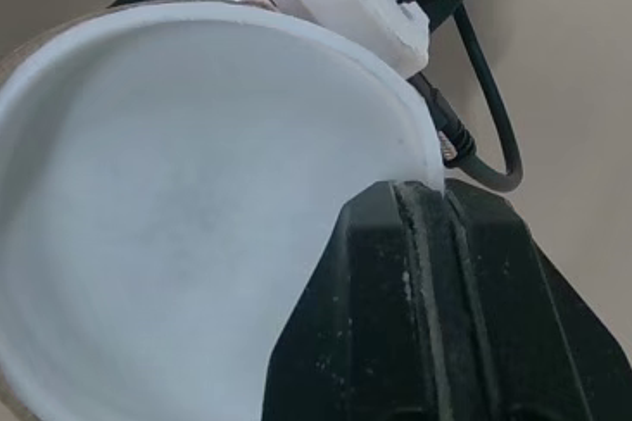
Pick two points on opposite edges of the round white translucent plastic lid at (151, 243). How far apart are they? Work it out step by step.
True span ≈ 6.3 cm
Opposite edges: (39, 416), (296, 21)
Span in pixels = sqrt((296 - 39)^2 + (416 - 21)^2) = 471 px
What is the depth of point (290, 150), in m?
0.11
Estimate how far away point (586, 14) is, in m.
0.32
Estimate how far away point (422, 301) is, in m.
0.07
